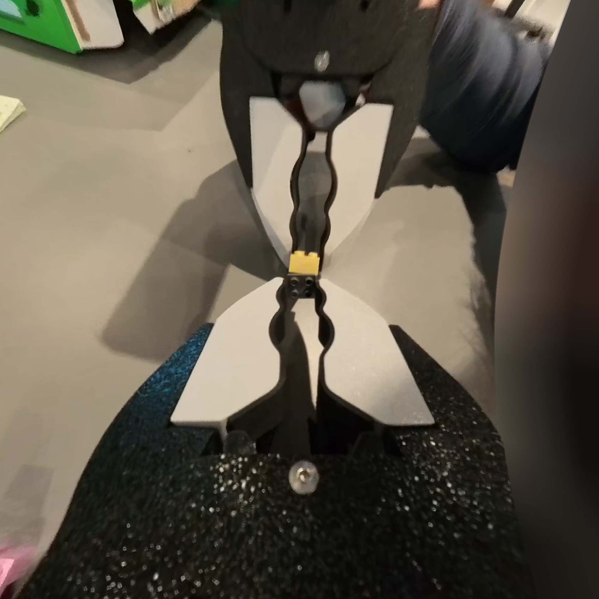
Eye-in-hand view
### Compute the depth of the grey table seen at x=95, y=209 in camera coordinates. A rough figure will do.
18 cm

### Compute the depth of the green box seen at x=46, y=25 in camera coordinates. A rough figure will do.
23 cm

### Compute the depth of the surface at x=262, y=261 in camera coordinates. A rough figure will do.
18 cm

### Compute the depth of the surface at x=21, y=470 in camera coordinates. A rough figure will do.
11 cm

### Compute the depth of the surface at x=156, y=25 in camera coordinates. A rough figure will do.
24 cm

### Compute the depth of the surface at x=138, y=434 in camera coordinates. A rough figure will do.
6 cm

